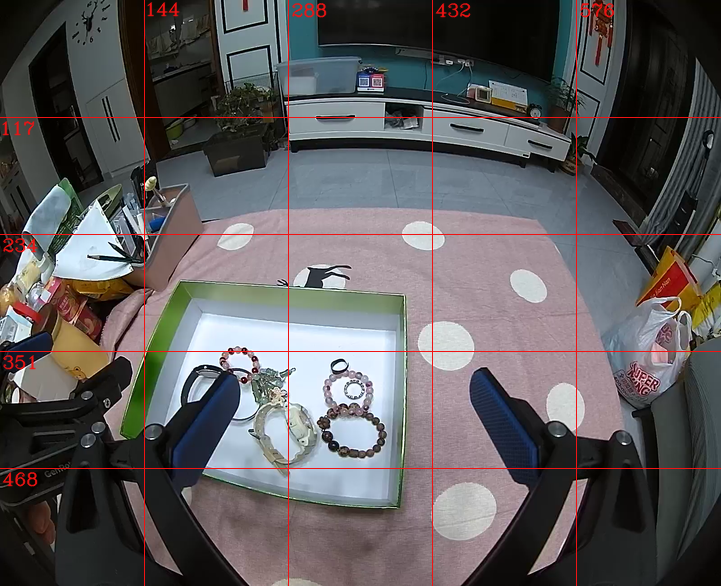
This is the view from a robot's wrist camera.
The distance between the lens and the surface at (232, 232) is 46 cm.
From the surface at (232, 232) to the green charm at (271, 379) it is 30 cm.
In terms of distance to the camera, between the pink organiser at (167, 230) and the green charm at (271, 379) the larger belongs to the pink organiser.
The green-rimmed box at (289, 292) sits 30 cm from the camera.
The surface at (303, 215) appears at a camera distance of 48 cm.
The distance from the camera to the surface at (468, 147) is 162 cm.
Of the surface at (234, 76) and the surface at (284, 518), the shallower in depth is the surface at (284, 518).
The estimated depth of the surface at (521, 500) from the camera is 20 cm.
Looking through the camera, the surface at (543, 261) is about 43 cm away.
